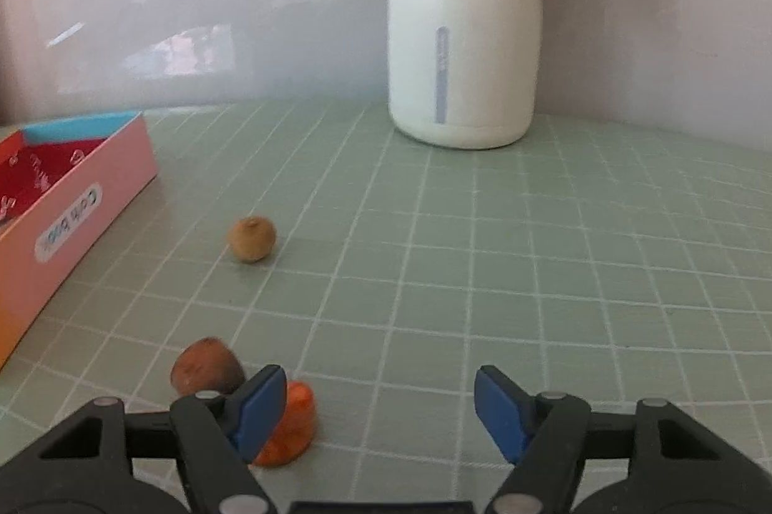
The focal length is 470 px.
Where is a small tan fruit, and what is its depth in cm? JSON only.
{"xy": [253, 236], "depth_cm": 25.3}
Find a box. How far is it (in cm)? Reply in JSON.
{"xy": [41, 222], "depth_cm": 22.7}
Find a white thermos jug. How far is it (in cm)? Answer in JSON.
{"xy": [464, 39], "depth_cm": 31.3}
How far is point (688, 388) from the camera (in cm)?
18.4
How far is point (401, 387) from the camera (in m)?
0.20
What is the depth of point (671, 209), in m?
0.30
